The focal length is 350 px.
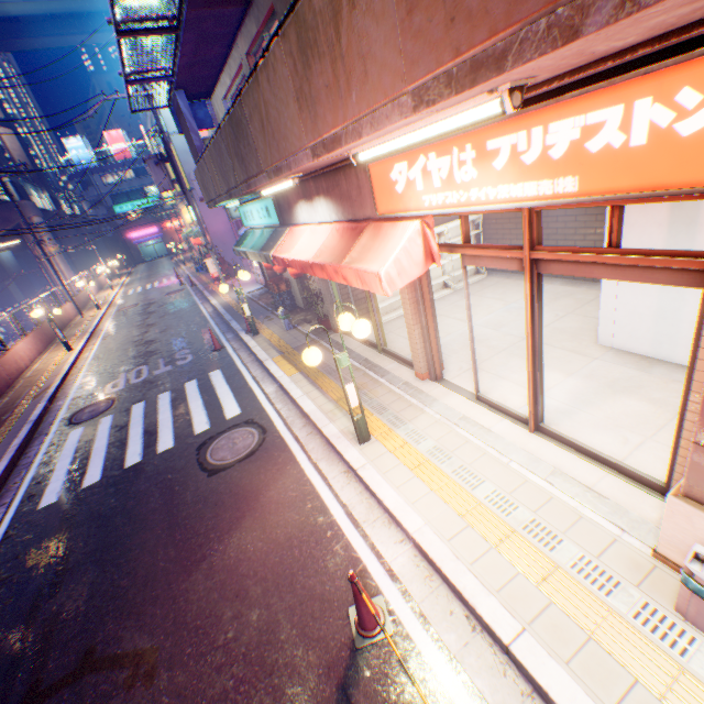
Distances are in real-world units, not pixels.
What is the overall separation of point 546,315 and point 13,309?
5756 centimetres

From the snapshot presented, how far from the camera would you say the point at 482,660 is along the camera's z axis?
3.18 metres

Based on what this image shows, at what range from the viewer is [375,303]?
26.8ft

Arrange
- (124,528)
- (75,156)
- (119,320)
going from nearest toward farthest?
1. (124,528)
2. (119,320)
3. (75,156)

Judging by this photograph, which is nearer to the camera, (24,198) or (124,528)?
(124,528)

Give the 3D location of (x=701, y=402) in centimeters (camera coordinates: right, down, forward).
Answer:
(256, 37, 258)

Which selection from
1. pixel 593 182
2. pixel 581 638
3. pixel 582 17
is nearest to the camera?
pixel 582 17

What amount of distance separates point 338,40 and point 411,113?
109 cm

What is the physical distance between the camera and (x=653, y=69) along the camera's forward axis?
7.04ft

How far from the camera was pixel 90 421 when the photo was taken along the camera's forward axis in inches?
380

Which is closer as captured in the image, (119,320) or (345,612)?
(345,612)

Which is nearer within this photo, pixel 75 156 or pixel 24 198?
pixel 24 198

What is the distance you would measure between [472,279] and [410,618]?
396 inches

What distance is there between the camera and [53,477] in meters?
7.60

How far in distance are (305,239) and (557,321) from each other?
593cm

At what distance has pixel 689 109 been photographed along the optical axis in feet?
6.88

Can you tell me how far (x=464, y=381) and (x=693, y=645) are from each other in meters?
4.37

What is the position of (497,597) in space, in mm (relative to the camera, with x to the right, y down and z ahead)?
(1413, 2383, 3412)

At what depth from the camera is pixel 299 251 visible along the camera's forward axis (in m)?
7.62

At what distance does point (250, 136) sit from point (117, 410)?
8.23 meters

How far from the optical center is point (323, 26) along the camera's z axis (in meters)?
3.09

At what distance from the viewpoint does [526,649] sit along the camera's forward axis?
3.02 metres

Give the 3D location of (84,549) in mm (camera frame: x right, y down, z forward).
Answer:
(-4221, 3111, 5547)
